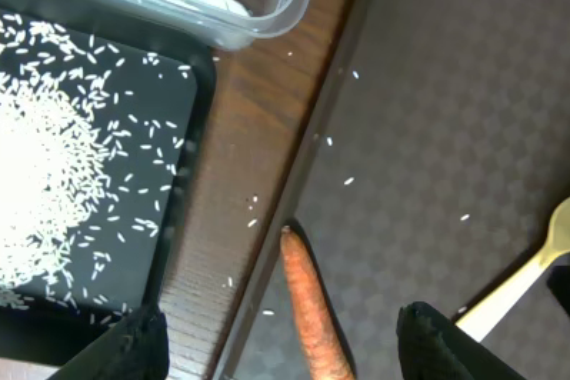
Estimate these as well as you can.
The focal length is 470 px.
How far is the orange carrot beyond where the jaws currently end, along the gripper axis? No need to be exact. Don't use digits. Twelve centimetres.
You're looking through the wrist camera. How would you move to aim straight at the orange carrot? No need to be exact. Don't use digits. Right three centimetres, down sixteen centimetres.
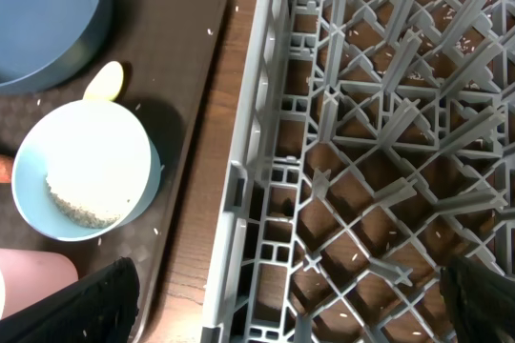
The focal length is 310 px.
How far is the light blue cup at (x=91, y=129) beyond where the jaws currently end, along the gripper axis? No need to be exact. Don't use digits. Twenty centimetres.
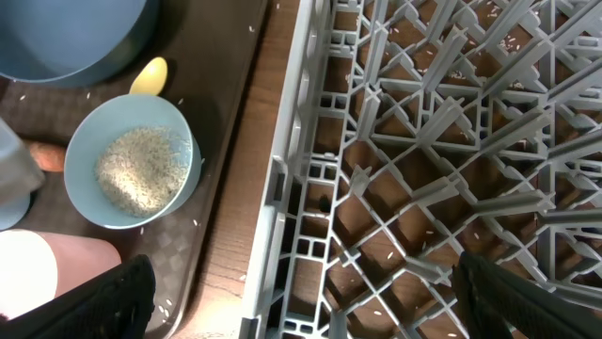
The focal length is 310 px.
How far is the pale yellow spoon beyond where the jaws currently end, along the gripper axis? No need to be exact. Don't use digits. Twenty-five centimetres.
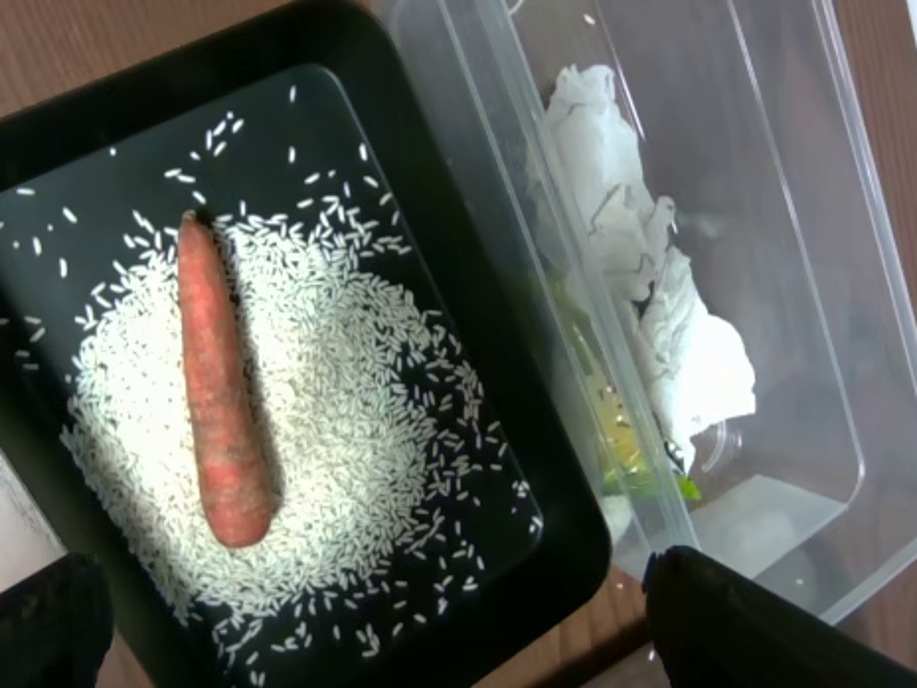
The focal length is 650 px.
How far is the orange carrot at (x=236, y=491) beyond where the jaws currently end, along the gripper axis? No need to be exact. Don't use digits. Thirteen centimetres.
